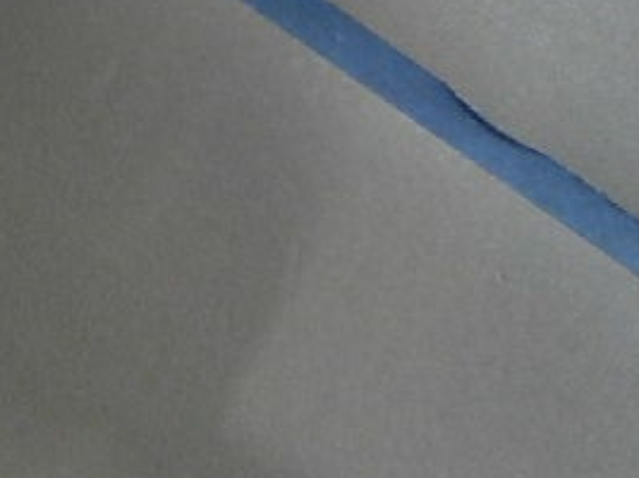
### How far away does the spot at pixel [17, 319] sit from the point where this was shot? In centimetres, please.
19.4 centimeters

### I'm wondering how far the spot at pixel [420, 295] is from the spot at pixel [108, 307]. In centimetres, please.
6.1 centimeters

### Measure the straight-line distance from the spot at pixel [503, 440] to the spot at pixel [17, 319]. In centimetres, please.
9.8 centimeters

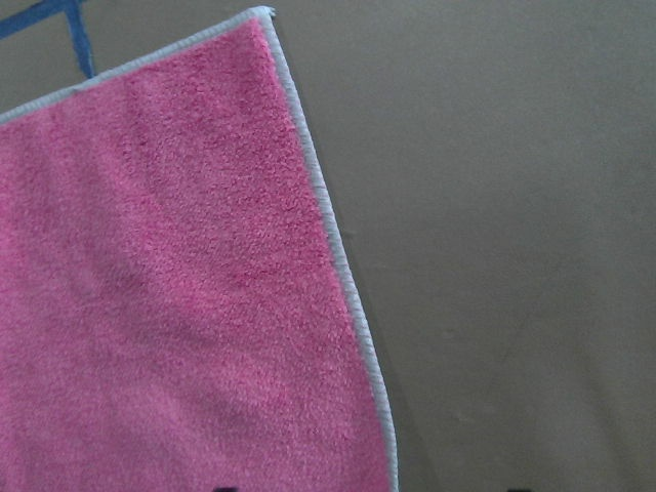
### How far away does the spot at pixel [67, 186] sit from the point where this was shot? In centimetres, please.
24.6 centimeters

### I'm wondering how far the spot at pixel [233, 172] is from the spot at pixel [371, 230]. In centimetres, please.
7.3 centimeters

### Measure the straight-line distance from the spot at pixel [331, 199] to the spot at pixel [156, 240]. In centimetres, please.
8.9 centimeters

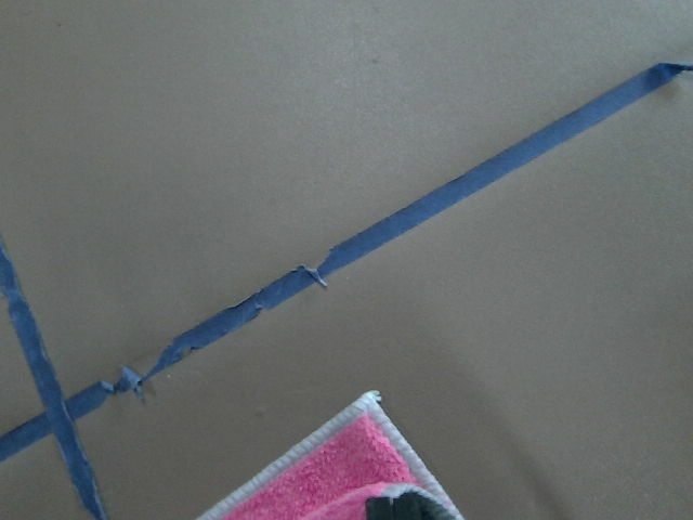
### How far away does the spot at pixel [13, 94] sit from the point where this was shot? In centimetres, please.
26.2 centimeters

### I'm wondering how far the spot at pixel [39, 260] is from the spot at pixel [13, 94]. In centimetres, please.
9.5 centimeters

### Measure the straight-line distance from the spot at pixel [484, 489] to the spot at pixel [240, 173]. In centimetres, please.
17.3 centimeters

